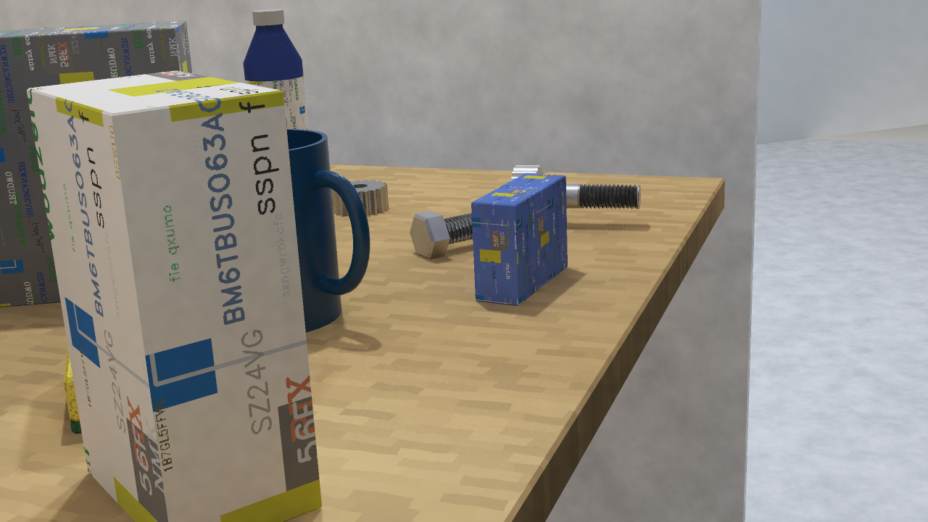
Looking through the camera, the spot at x=3, y=166 is about 0.719 m away.
The depth of the spot at x=212, y=196 is 0.408 m.
Seen from the camera, the box at pixel x=519, y=238 lies at a depth of 0.691 m.
The direct distance between the spot at x=104, y=18 and the box at pixel x=519, y=238 works out to 0.879 m.
Between the spot at x=496, y=80 and the spot at x=6, y=242, the one lying at greater depth is the spot at x=496, y=80.
In camera coordinates, the spot at x=193, y=456 has a depth of 0.426 m.
Of the spot at x=90, y=77 and the spot at x=104, y=18, the camera is closer to the spot at x=90, y=77.
